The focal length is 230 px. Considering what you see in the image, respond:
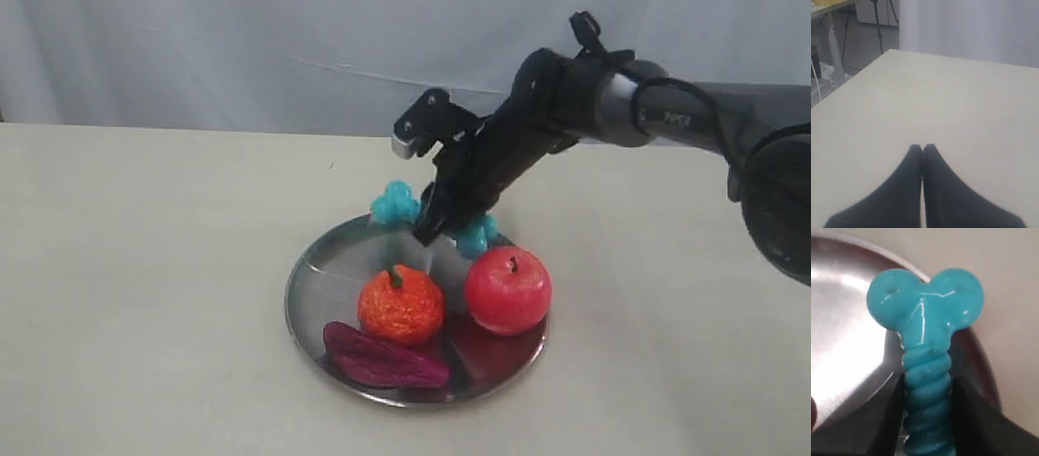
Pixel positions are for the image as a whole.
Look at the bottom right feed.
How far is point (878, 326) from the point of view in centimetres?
16.2

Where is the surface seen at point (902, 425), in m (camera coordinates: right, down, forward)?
(-0.010, 0.039, 0.112)

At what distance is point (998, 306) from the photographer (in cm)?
18.5

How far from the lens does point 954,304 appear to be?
0.106m

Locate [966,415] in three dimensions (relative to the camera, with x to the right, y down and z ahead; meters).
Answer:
(0.015, 0.027, 0.087)

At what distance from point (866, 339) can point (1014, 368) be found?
0.369 ft

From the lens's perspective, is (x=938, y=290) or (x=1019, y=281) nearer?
(x=938, y=290)

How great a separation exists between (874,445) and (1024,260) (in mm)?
188

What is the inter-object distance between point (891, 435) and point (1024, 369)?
0.430 ft

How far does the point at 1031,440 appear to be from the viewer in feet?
0.217

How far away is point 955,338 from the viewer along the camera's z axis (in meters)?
0.161

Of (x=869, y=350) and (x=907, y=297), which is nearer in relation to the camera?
(x=907, y=297)

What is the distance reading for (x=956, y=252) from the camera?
0.185 metres

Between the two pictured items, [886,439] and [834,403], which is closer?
[886,439]

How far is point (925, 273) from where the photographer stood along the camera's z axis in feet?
0.581

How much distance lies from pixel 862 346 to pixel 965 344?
0.071 metres

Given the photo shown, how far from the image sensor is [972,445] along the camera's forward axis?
0.077 metres
